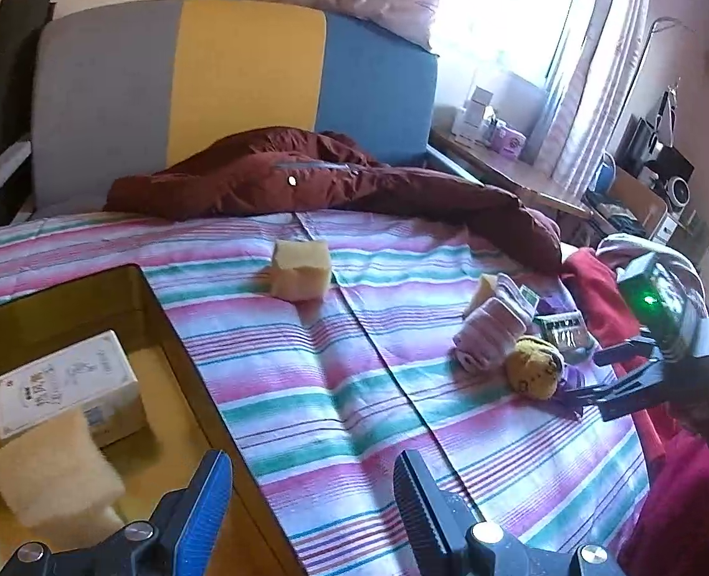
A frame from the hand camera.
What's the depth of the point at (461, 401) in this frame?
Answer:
32.0cm
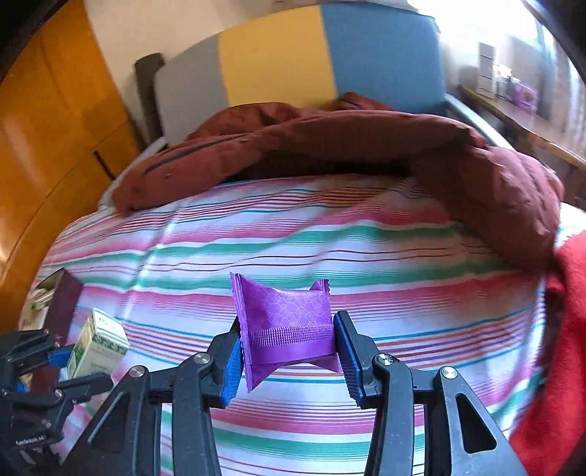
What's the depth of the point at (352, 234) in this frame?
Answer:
20.4cm
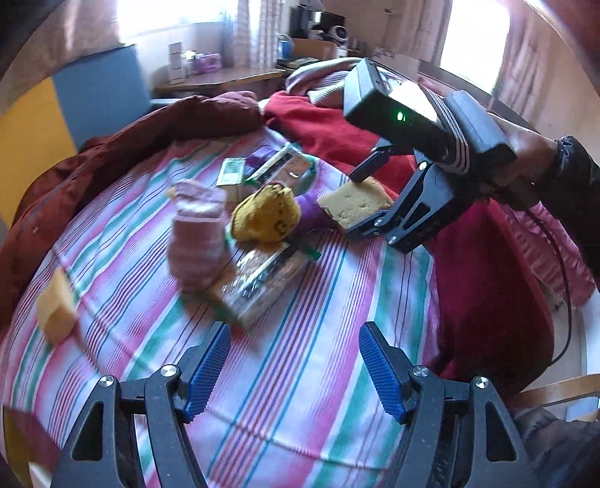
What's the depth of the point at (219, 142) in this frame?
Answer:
38.4cm
